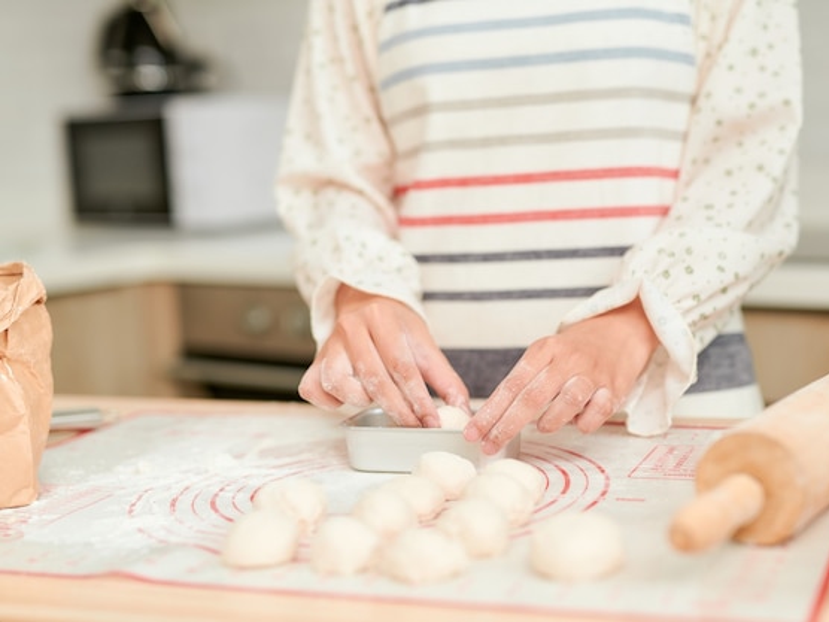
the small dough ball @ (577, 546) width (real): 0.2 feet.
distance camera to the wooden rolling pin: 4.6 feet.
